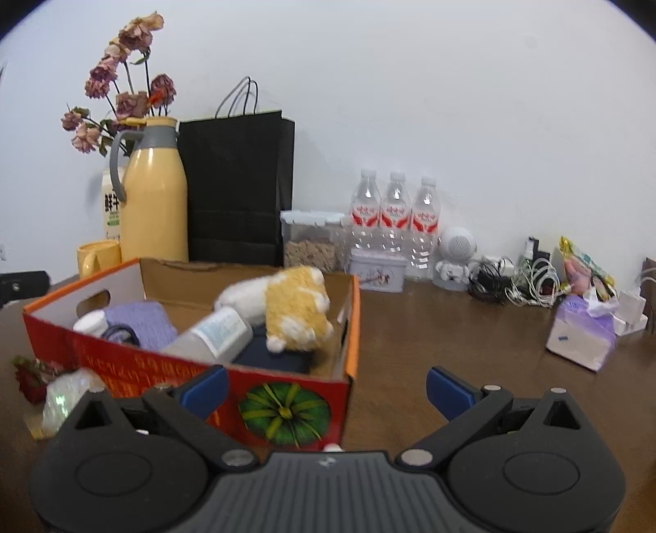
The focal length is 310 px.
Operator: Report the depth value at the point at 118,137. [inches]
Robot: 14.3
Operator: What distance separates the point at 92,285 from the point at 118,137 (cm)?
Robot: 26.4
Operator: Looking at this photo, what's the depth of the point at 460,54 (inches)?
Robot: 18.8
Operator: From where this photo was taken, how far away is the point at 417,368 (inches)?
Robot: 12.2
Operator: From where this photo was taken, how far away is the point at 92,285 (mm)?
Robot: 294
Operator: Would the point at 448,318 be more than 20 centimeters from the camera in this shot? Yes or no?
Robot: Yes
